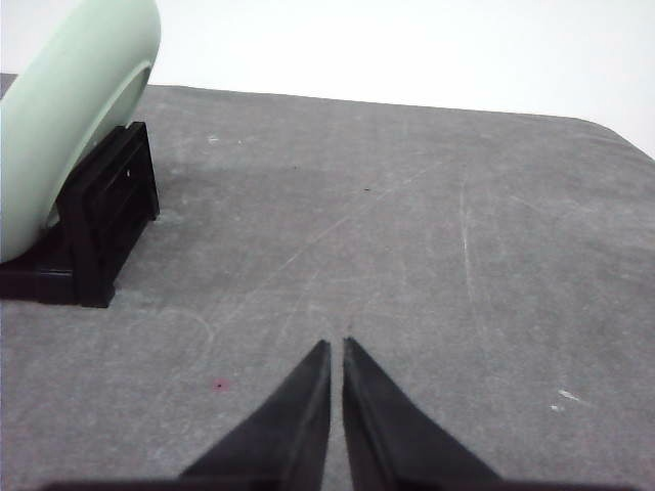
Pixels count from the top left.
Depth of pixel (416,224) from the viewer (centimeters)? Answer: 40.9 cm.
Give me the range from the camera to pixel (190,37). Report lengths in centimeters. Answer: Its depth is about 64.8 cm.
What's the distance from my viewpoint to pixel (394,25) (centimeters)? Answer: It's 63.7 cm away.
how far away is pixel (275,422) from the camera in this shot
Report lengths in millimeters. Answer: It's roughly 81 mm from the lens.
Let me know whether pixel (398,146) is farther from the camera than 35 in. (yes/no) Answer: no
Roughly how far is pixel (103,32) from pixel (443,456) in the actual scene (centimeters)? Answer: Roughly 23.7 cm.
